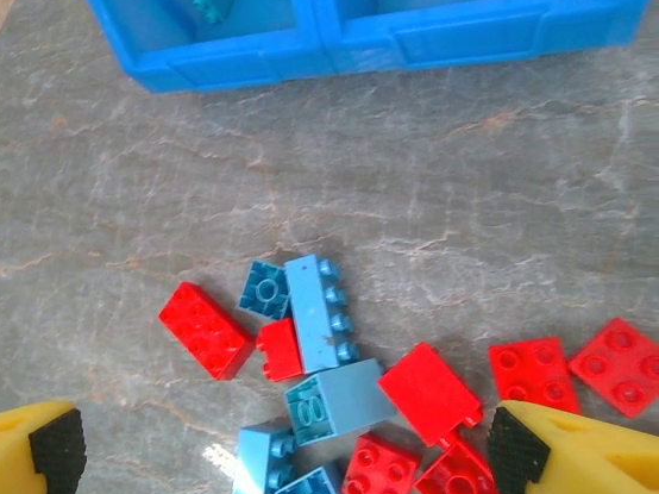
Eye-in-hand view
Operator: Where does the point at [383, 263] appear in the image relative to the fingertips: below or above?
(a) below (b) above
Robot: b
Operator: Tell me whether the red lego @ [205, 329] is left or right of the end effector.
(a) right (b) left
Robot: b
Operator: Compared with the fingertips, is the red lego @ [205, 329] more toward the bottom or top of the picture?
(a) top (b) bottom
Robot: a
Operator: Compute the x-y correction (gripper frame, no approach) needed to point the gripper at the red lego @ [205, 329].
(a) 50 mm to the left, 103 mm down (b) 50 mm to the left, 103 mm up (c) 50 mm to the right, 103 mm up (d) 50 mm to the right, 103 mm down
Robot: a
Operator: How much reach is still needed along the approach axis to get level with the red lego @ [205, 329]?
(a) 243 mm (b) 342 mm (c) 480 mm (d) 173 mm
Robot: d
